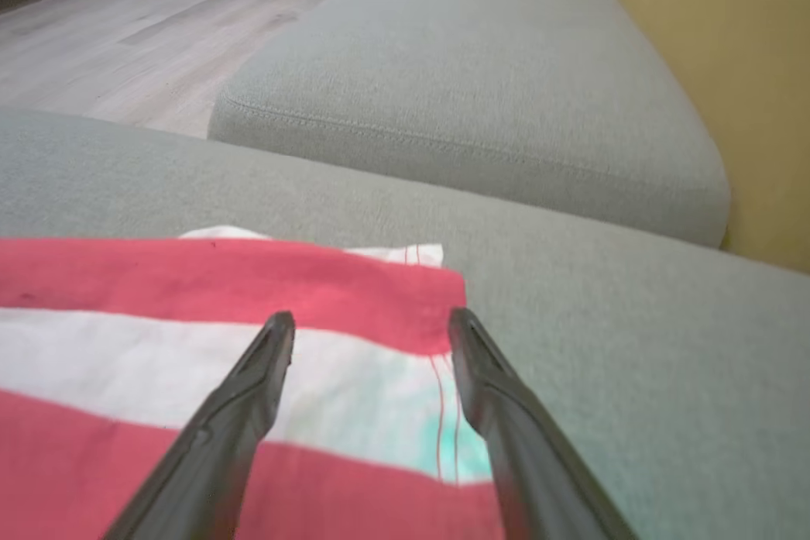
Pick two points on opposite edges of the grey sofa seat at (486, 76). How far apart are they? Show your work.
Physical size ≈ 48.4 cm
Edges: (283, 33), (700, 123)
Size in pixels = √((700 - 283)² + (123 - 33)²) = 427 px
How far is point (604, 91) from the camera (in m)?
0.394
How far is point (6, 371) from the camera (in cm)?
12.0
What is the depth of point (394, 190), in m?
0.238
